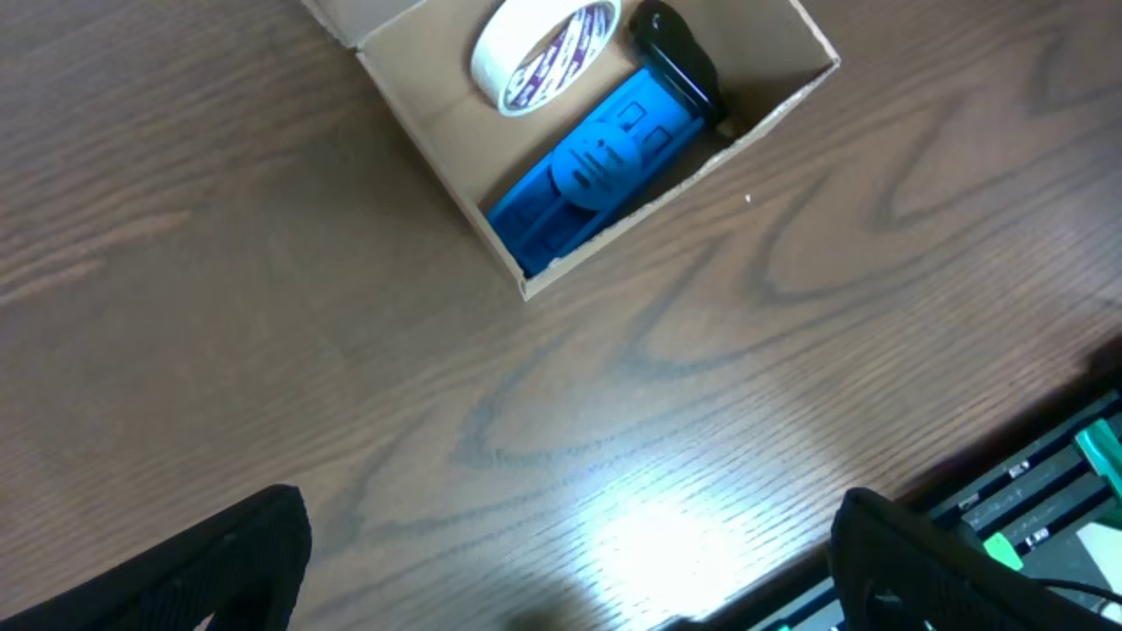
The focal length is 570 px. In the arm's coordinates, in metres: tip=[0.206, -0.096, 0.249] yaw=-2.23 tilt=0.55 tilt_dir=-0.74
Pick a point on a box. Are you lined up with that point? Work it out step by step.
Box: at (411, 37)
Going straight down, the gripper lands at: (541, 411)
Gap right in the image ≈ -0.070 m
Gap up in the image ≈ 0.190 m
Image right, in the arm's axes = (cos(yaw), sin(yaw)) = (cos(-2.23), sin(-2.23)) = (-0.612, -0.790)
Image up, in the arm's axes = (-sin(yaw), cos(yaw)) = (0.790, -0.612)
Move = gap right · image right + gap up · image up = -0.070 · (-0.612, -0.790) + 0.190 · (0.790, -0.612) = (0.193, -0.061) m
Target = tip + move = (0.206, -0.096) + (0.193, -0.061) = (0.399, -0.157) m
Length of the move = √(0.193² + (-0.061)²) = 0.202 m
Lined up (within 0.02 m)? 0.202 ≥ 0.02, so no
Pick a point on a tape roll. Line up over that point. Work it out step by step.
Tape roll: at (528, 25)
Going straight down, the gripper lands at: (541, 411)
Gap right in the image ≈ -0.011 m
Gap up in the image ≈ 0.186 m
Image right, in the arm's axes = (cos(yaw), sin(yaw)) = (cos(-2.23), sin(-2.23)) = (-0.612, -0.790)
Image up, in the arm's axes = (-sin(yaw), cos(yaw)) = (0.790, -0.612)
Move = gap right · image right + gap up · image up = -0.011 · (-0.612, -0.790) + 0.186 · (0.790, -0.612) = (0.154, -0.105) m
Target = tip + move = (0.206, -0.096) + (0.154, -0.105) = (0.360, -0.201) m
Length of the move = √(0.154² + (-0.105)²) = 0.186 m
Lined up before moving (within 0.02 m)? 0.186 ≥ 0.02, so no
